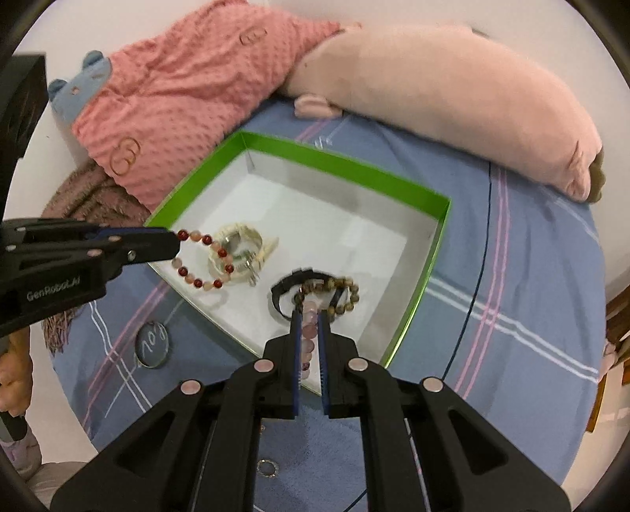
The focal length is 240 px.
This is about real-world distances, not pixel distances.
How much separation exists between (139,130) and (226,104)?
0.17 m

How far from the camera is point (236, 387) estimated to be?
0.07m

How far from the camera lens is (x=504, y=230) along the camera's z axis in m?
0.26

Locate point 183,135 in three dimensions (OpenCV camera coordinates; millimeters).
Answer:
(-196, -188, 302)

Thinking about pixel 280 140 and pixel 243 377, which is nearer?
pixel 243 377

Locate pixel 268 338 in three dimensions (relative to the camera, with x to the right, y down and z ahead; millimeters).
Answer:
(-42, 78, 227)

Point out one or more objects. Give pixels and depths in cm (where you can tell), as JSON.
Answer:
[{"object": "green-rimmed box", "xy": [347, 167], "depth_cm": 24.3}, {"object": "black band", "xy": [286, 294]}]

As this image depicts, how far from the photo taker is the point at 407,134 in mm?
352

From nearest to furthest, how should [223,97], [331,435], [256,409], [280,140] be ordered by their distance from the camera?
[256,409] → [331,435] → [280,140] → [223,97]

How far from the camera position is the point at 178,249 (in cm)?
13.8

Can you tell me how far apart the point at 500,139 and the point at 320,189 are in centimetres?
29.0

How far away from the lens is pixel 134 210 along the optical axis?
291mm

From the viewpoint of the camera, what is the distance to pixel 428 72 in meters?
0.25

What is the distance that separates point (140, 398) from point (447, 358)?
0.34 m

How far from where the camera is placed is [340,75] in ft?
1.08

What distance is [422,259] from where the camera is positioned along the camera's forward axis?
24.8 centimetres

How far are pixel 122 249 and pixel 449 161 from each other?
41.6 centimetres
